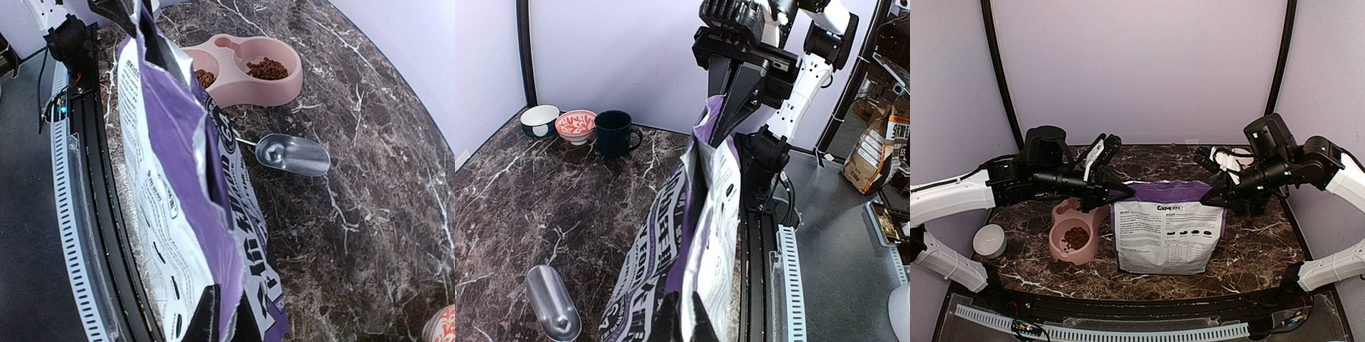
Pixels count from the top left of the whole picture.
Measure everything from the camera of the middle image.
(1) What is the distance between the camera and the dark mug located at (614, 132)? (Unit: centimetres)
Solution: 52.6 cm
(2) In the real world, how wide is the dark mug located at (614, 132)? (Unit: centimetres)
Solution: 9.8 cm
